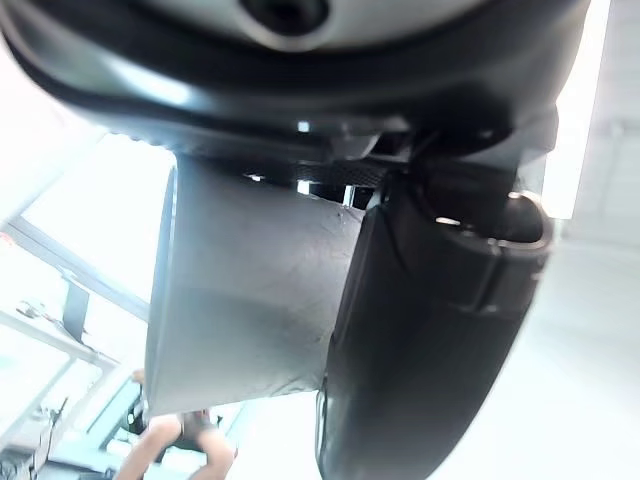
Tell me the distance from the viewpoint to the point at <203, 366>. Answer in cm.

~8.5 centimetres.

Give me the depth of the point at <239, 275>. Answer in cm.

~8.3 centimetres.

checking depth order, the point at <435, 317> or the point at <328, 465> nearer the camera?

The point at <435, 317>.

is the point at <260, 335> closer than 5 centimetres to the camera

No.

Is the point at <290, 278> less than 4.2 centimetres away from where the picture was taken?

No.

